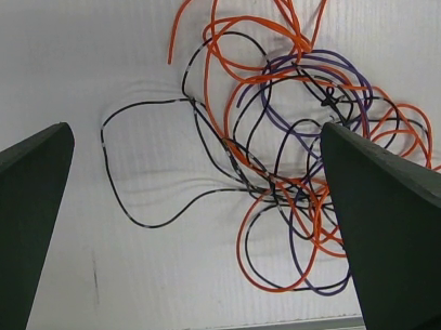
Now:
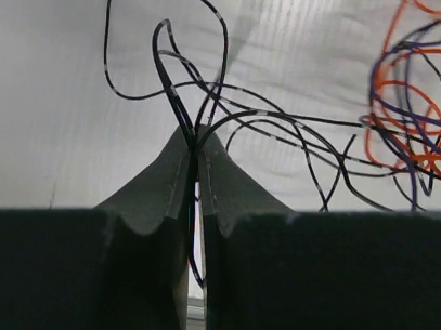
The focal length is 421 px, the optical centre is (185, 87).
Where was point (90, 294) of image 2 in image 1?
on the gripper
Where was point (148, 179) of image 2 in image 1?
on the gripper
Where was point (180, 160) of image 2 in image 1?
on the gripper
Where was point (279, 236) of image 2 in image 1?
on the gripper
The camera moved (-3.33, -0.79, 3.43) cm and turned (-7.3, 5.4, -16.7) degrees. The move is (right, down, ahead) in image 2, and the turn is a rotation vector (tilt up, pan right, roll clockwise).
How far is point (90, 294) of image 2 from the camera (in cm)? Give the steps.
In image 1: it moves with the camera, so can't triangulate
Estimated depth ≈ 2.9 cm
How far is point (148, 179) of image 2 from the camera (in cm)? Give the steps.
In image 1: it moves with the camera, so can't triangulate
Estimated depth ≈ 9.2 cm
